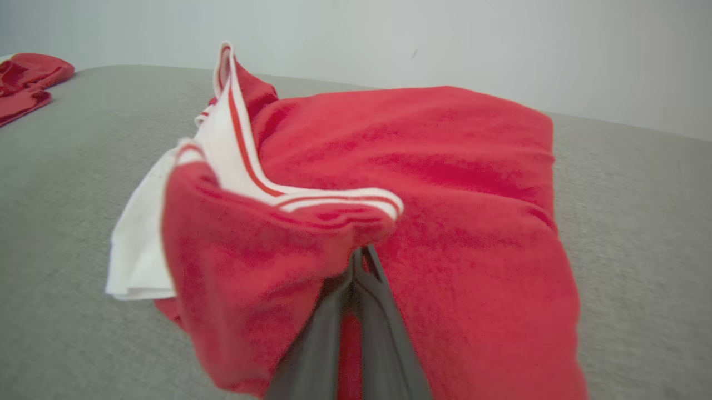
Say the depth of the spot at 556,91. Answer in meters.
0.450

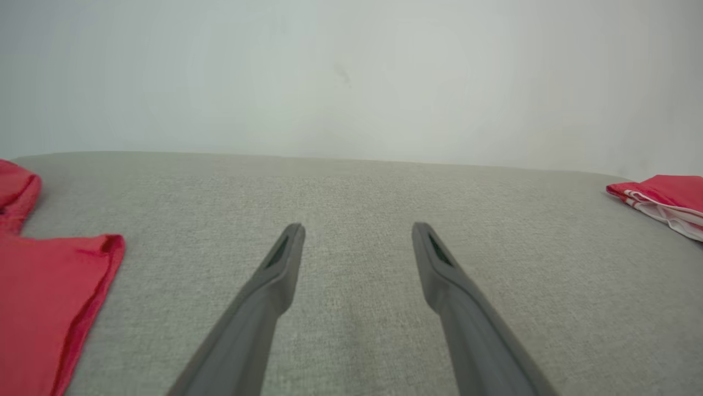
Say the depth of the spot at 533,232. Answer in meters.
0.251

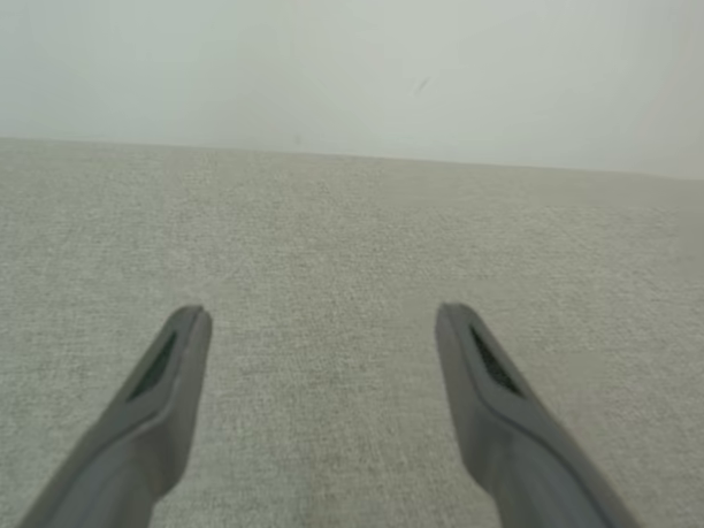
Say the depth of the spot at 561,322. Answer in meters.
0.242

